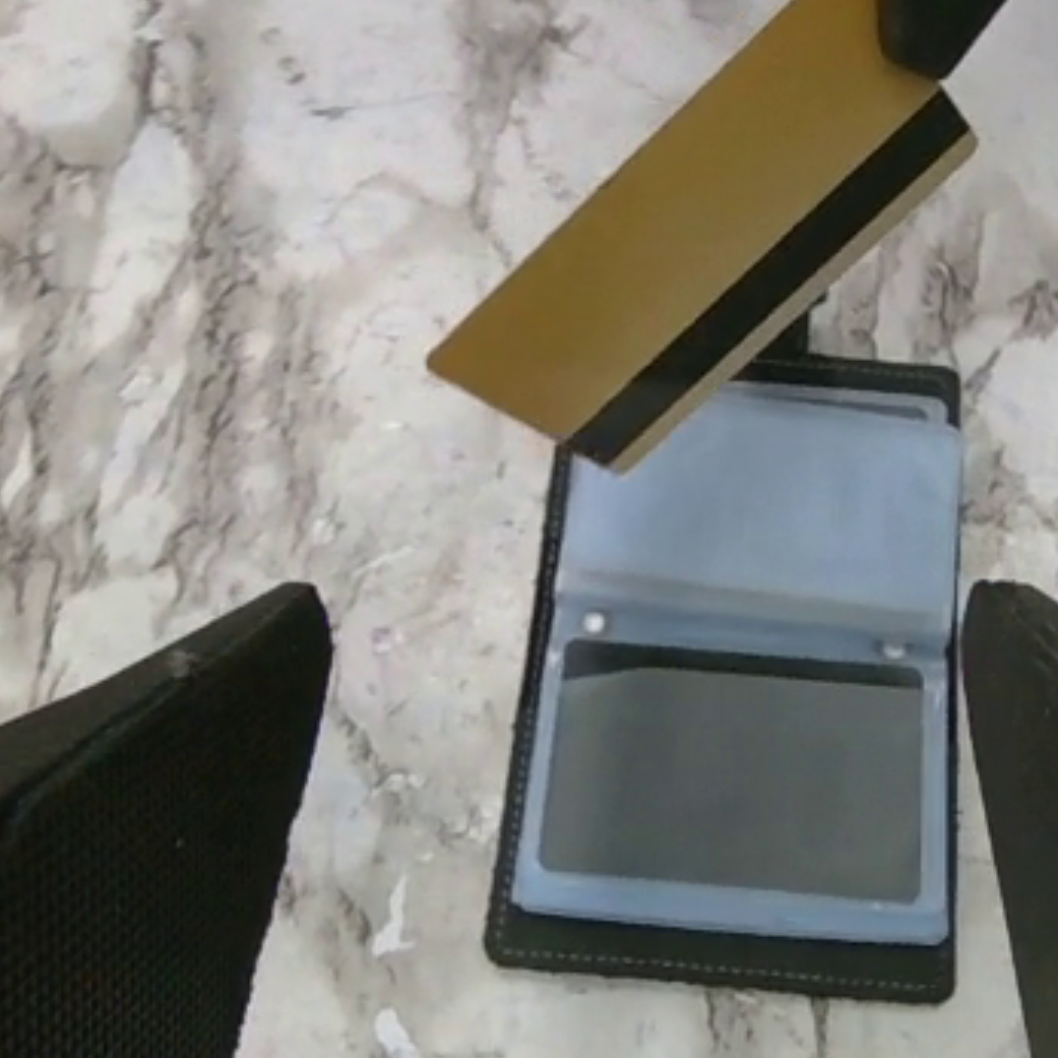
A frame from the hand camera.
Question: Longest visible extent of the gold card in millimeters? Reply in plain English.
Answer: Around 81 mm long.

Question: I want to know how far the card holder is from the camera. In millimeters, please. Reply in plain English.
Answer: Approximately 297 mm.

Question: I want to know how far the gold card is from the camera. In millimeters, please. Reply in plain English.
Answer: It's roughly 201 mm from the lens.

